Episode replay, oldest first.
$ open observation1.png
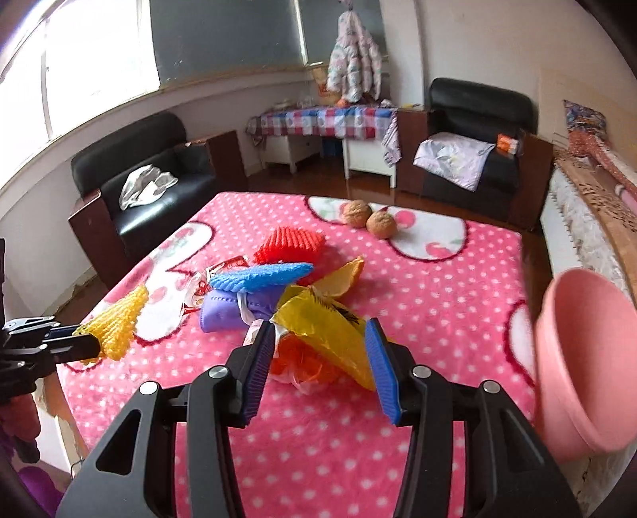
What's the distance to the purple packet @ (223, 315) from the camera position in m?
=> 0.186 m
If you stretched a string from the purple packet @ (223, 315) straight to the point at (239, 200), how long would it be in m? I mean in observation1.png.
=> 0.289 m
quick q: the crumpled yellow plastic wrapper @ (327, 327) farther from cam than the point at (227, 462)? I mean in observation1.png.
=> yep
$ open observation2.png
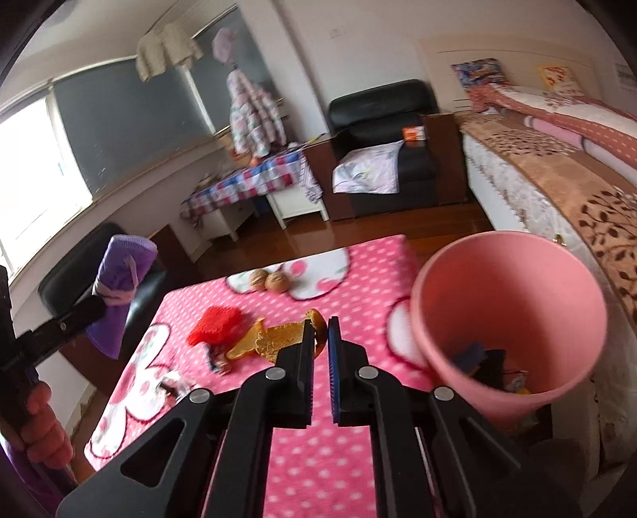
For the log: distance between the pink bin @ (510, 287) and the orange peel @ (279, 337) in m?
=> 0.310 m
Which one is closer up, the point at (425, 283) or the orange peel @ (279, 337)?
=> the orange peel @ (279, 337)
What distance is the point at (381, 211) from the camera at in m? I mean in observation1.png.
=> 0.294 m
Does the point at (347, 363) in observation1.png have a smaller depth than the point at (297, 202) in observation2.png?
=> yep
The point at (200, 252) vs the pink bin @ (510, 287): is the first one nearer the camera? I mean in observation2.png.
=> nope
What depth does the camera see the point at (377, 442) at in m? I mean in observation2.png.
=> 0.054 m
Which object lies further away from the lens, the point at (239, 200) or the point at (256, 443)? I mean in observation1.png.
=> the point at (239, 200)
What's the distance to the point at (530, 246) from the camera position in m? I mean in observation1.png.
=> 0.935 m
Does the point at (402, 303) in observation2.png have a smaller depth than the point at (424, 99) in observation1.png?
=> yep
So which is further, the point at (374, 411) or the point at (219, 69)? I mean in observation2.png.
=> the point at (219, 69)
